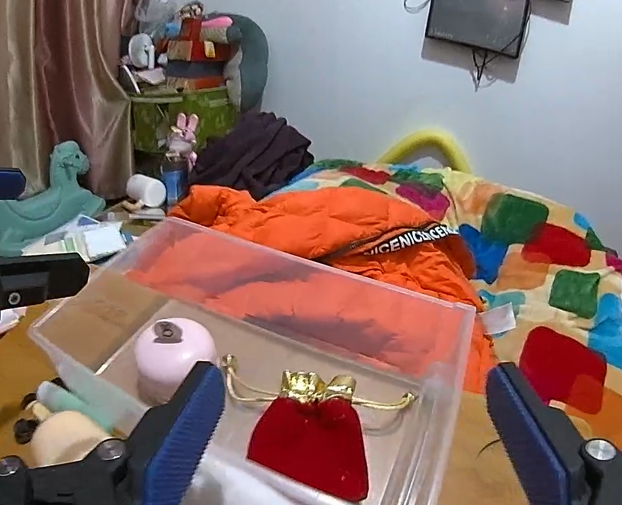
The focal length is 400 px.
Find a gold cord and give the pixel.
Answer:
[231, 366]

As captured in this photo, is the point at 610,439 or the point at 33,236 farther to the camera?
the point at 33,236

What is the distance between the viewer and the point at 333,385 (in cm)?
25.5

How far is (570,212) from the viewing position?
0.826 m

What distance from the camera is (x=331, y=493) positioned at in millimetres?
195

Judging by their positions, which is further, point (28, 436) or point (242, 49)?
point (242, 49)

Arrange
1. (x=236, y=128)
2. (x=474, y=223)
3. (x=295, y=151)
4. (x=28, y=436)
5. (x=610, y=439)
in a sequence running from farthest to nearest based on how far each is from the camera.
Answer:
(x=295, y=151), (x=236, y=128), (x=474, y=223), (x=610, y=439), (x=28, y=436)

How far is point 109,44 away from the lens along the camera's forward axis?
62.56 inches

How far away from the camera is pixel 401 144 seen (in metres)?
1.740

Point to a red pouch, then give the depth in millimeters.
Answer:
(311, 444), 221 millimeters

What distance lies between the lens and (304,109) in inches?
73.76

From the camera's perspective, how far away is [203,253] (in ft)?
1.093

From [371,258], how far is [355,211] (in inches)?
2.25

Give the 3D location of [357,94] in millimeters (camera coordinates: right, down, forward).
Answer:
(204, -731, 1736)

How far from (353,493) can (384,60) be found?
1.752 metres

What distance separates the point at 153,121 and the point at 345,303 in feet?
5.747

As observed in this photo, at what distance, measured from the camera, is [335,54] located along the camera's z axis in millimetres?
1686

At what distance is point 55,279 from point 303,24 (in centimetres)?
189.2

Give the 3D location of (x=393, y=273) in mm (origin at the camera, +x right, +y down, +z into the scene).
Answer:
(94, 24, 445)
